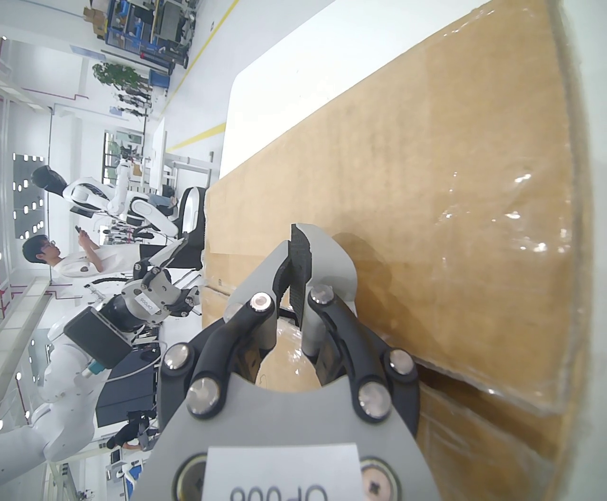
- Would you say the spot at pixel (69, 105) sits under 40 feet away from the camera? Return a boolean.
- True
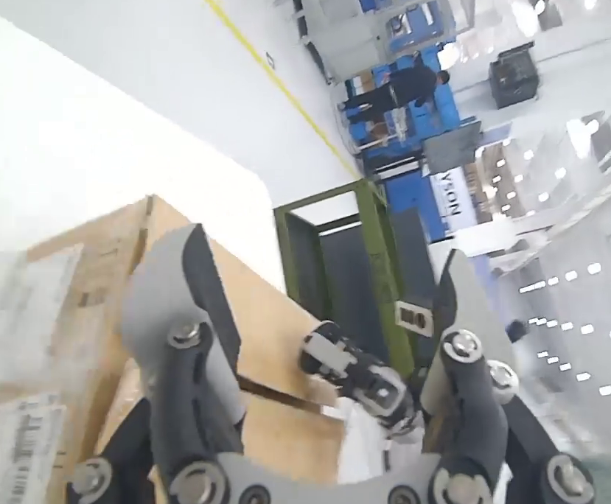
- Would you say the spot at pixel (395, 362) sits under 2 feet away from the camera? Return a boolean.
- False
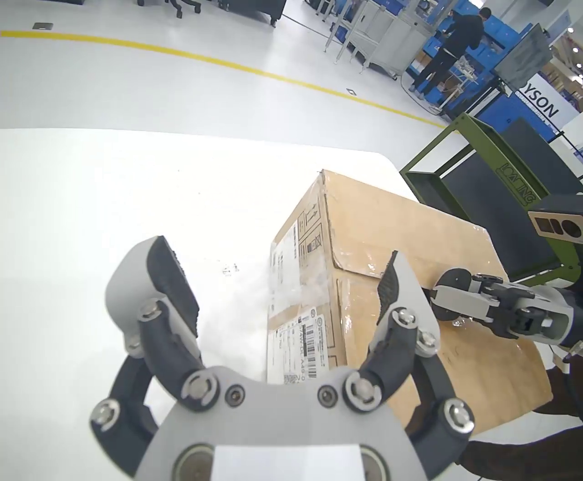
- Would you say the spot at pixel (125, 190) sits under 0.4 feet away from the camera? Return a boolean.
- False
